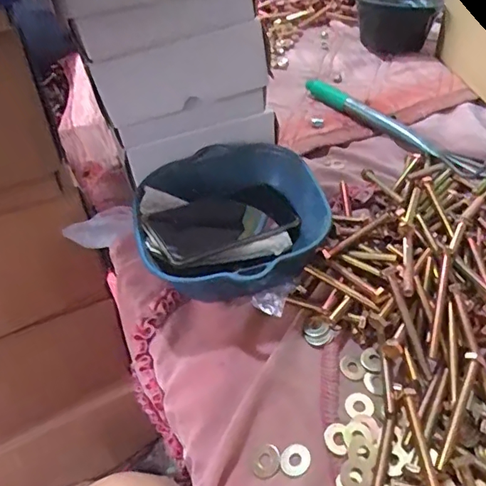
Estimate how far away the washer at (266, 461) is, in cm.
39.5
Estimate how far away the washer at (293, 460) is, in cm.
40.0
